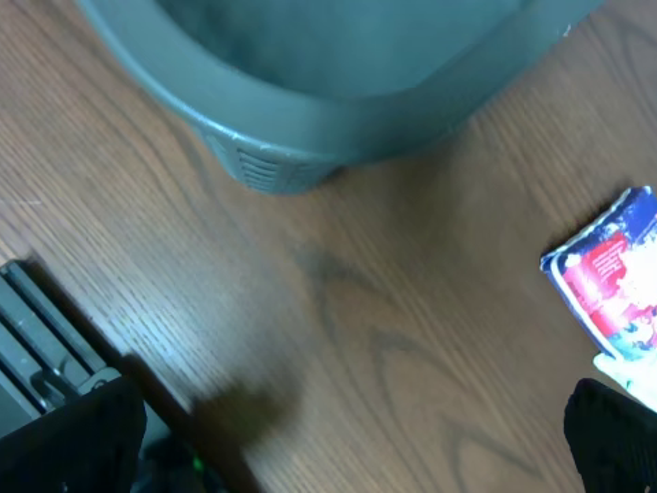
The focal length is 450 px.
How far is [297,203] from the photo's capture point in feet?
1.339

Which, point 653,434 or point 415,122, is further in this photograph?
point 415,122

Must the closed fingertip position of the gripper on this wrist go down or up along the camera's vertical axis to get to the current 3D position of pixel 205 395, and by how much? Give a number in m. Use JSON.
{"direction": "down", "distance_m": 0.090}

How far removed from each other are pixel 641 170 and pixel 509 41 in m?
0.434

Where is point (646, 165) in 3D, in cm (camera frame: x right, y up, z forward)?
(36.3, 9.3, 48.3)

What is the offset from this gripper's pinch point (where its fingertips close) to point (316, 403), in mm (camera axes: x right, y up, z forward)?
(-14, -103, 294)

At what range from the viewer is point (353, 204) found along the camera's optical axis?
0.417m

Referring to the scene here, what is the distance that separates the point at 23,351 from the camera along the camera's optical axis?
34.1 cm

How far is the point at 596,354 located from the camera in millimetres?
442

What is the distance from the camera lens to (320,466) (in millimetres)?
383

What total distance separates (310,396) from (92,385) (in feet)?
0.561

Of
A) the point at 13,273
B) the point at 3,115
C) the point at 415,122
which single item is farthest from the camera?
the point at 3,115

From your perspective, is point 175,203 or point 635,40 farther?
point 635,40

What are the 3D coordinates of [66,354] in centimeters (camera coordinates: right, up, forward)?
(-19.8, -8.2, 34.6)

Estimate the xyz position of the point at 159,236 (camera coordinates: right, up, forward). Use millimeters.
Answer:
(-143, 9, 384)

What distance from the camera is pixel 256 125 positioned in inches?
5.39

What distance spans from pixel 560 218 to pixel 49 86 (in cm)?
49.5

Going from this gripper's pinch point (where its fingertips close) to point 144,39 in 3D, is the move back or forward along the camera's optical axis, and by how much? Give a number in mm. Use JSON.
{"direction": "forward", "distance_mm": 39}

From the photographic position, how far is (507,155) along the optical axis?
1.484 feet

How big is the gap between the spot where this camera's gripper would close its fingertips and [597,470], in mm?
50

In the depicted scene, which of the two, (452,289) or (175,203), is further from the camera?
(452,289)

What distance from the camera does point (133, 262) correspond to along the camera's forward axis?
0.378 metres

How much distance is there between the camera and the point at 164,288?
1.246ft

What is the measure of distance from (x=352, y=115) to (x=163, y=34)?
6.1 cm

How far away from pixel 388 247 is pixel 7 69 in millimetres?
357

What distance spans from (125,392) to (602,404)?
96 mm

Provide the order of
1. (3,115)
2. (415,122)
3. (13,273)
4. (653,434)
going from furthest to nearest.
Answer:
(3,115) → (13,273) → (415,122) → (653,434)
